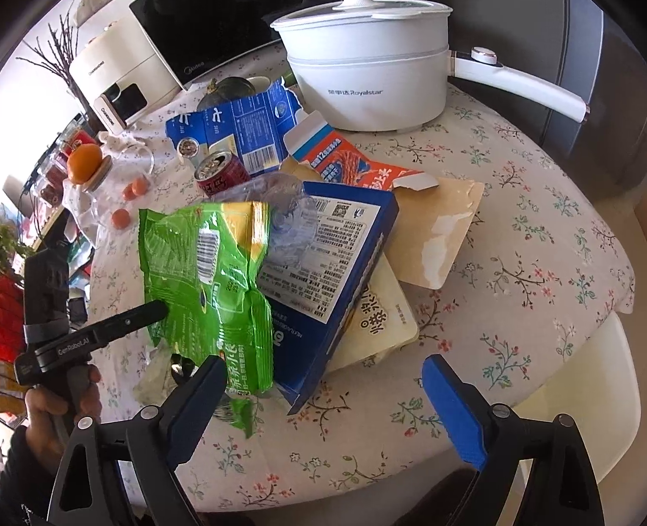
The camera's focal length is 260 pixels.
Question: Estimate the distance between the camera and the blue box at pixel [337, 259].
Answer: 7.2 in

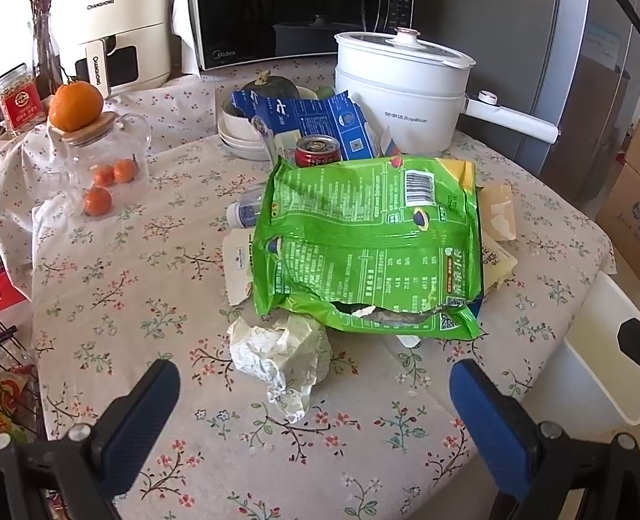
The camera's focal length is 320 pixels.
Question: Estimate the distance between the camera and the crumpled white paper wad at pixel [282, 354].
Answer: 8.1 in

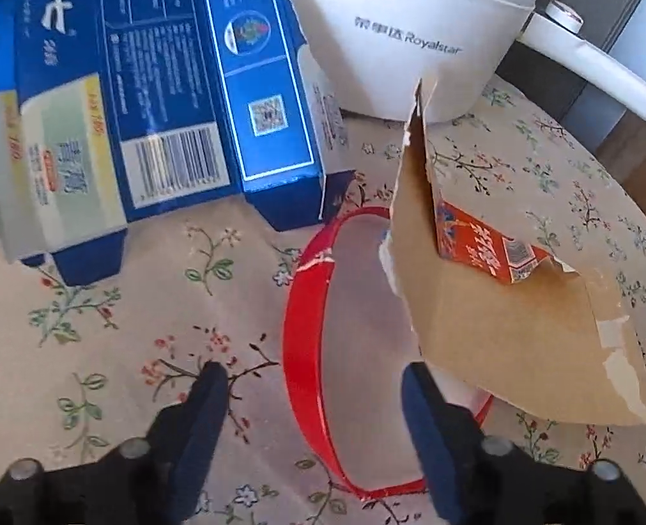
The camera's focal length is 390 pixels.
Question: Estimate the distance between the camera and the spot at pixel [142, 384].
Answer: 5.4 in

